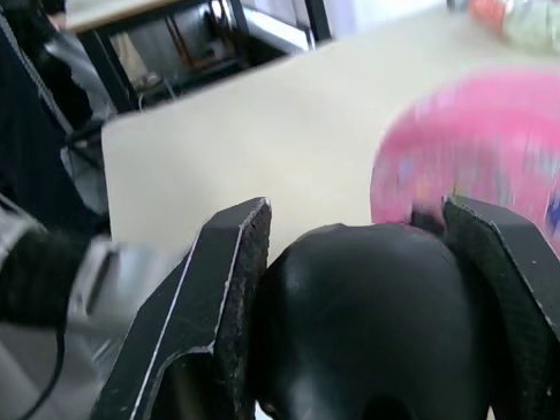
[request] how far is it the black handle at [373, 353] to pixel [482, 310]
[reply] Best guess: 0.8 in.
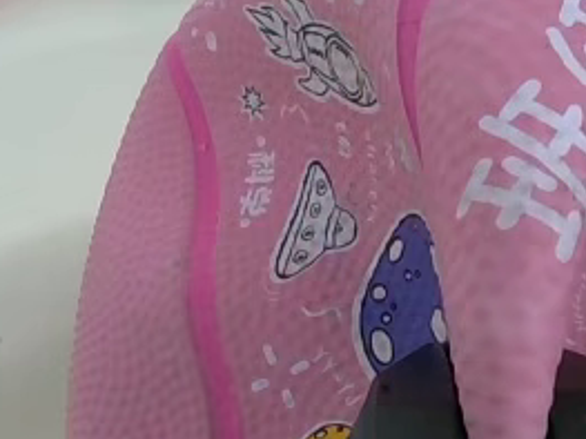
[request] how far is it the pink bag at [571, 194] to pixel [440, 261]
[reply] Best guess: 0.5 in.
